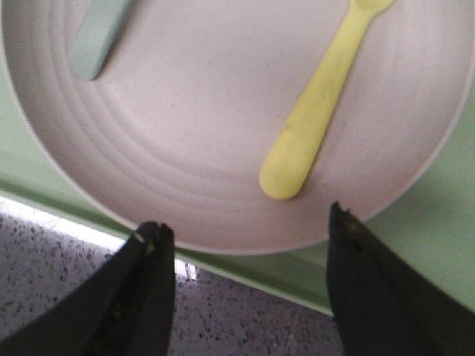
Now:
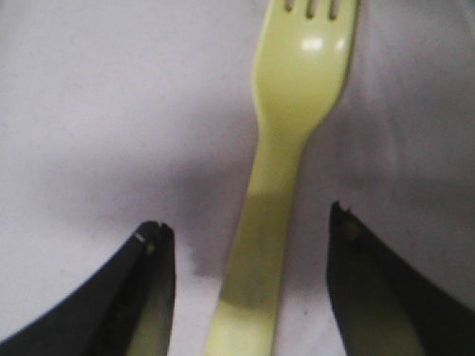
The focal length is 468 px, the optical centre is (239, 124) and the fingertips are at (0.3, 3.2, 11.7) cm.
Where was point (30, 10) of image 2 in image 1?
out of view
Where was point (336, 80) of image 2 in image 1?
out of view
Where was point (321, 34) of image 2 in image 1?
out of view
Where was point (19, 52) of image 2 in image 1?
out of view
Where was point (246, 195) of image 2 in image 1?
[328, 48]
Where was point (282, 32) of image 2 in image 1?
out of view
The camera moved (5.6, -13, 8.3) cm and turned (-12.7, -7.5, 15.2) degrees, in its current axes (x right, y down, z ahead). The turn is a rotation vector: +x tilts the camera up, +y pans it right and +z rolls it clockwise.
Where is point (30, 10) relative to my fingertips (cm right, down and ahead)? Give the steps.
Match in image 1: out of view, so can't triangulate
Depth by eye ≈ 14.2 cm
Right of the camera ≈ -6.2 cm
Down from the camera ≈ -3.4 cm
Offset = (right, down, depth) − fingertips = (-6.2, -3.4, 14.2) − (0.3, 3.2, 11.7) = (-6.5, -6.6, 2.5) cm
Would the fingertips close on that exact spot? no
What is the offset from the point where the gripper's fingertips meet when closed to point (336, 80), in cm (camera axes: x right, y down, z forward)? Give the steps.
Match in image 1: out of view, so can't triangulate
Depth by eye ≈ 13.1 cm
Right of the camera = (x − centre x) × depth ÷ focal length = (336 − 239) × 13.1 ÷ 468 = 2.7 cm
Down from the camera = (y − centre y) × depth ÷ focal length = (80 − 124) × 13.1 ÷ 468 = -1.2 cm
Offset = (right, down, depth) − fingertips = (2.7, -1.2, 13.1) − (0.3, 3.2, 11.7) = (2.4, -4.4, 1.4) cm
Would the fingertips close on that exact spot? no
